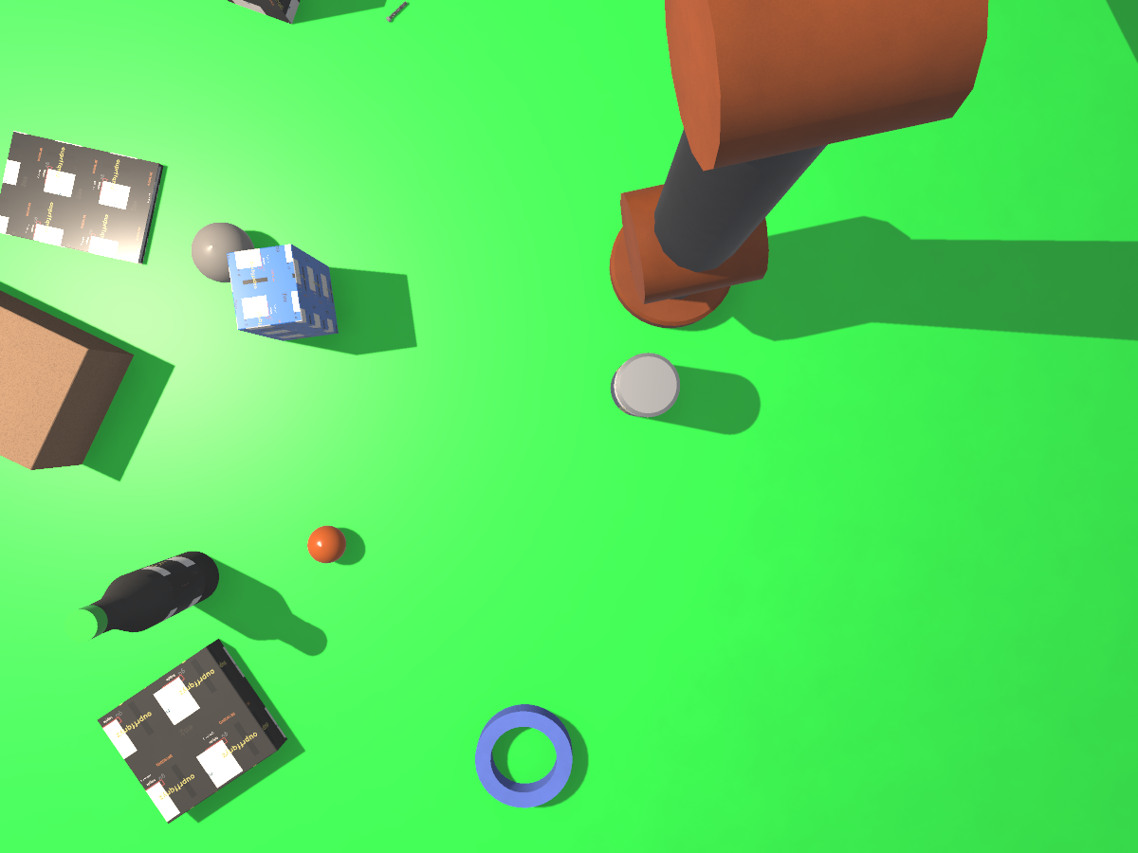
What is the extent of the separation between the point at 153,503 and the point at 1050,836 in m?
1.119

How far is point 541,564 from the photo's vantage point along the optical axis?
100.1cm

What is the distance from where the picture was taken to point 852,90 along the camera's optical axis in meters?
0.374

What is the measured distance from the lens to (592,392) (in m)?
0.998

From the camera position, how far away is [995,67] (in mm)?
991

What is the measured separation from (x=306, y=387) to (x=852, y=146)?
0.691 metres

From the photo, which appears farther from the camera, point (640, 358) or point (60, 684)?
point (60, 684)

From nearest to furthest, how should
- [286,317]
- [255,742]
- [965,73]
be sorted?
[965,73] → [286,317] → [255,742]

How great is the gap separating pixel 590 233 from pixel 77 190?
59.0 cm

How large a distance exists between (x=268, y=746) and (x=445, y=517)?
0.322 meters

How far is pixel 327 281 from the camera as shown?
980 millimetres

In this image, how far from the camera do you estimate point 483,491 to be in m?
0.999

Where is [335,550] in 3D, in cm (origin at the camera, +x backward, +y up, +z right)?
(-96.3, -13.9, -26.2)

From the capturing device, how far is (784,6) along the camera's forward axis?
0.354m

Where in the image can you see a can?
[645, 386]

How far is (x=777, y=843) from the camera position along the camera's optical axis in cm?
100.6

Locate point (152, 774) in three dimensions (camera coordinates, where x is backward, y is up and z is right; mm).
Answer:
(-968, -393, -470)

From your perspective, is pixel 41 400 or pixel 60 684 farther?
pixel 60 684
